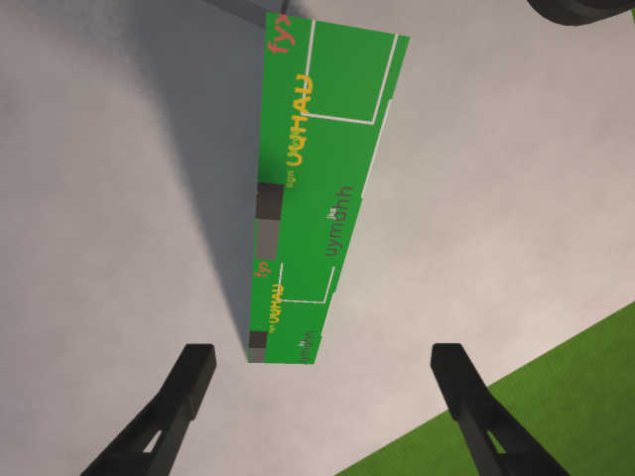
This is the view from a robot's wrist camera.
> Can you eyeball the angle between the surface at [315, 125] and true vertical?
Approx. 66°.
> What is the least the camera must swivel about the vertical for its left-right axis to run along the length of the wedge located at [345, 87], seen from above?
Approx. 83°.
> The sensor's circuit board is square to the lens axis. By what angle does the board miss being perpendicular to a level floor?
Approx. 71°.
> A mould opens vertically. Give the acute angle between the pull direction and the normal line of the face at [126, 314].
Approx. 0°.
